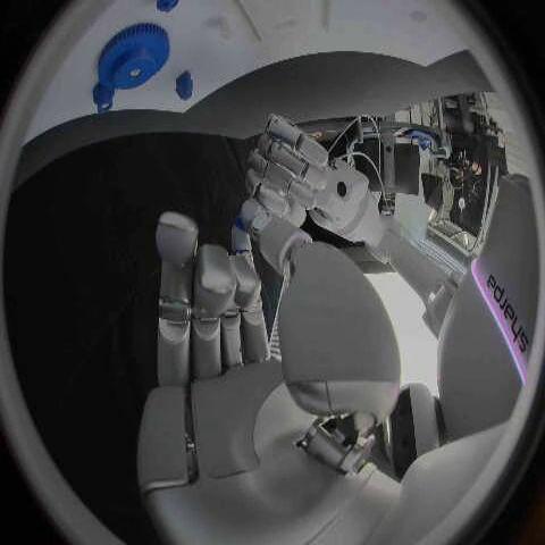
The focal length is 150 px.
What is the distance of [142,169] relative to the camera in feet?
1.520

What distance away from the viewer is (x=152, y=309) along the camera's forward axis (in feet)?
1.738

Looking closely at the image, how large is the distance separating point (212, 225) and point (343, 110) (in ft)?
2.966

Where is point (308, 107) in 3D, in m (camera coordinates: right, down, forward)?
(0.115, -0.373, 0.329)

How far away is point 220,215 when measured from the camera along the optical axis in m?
1.086

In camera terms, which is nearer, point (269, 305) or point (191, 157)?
point (191, 157)

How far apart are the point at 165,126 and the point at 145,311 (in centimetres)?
54.7

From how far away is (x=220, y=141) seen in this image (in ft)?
3.450

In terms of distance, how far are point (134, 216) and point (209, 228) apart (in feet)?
1.718

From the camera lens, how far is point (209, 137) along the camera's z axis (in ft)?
2.960

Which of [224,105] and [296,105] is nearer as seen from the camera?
[224,105]

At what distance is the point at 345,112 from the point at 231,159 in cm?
109.4

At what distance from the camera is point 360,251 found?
2.746m

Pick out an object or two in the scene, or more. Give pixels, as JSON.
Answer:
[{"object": "blue gear", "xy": [131, 59]}]

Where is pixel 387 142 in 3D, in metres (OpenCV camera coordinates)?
(0.856, -0.740, 0.742)

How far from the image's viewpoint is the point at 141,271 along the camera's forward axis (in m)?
0.487

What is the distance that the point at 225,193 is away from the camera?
1.142m

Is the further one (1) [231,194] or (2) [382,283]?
(2) [382,283]
